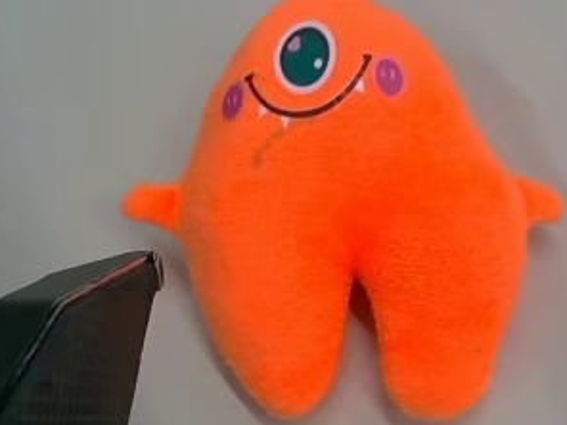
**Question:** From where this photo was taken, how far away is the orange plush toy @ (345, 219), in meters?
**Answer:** 0.196 metres

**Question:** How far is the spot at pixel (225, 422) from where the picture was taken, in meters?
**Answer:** 0.224 metres

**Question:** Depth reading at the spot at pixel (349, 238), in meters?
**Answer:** 0.198 metres

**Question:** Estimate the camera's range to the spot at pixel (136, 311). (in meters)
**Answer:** 0.102 metres

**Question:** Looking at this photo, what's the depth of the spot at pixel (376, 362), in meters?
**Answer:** 0.223 metres

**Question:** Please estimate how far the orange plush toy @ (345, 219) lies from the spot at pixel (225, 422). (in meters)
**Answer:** 0.073 metres

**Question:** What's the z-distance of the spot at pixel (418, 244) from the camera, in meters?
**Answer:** 0.193 metres

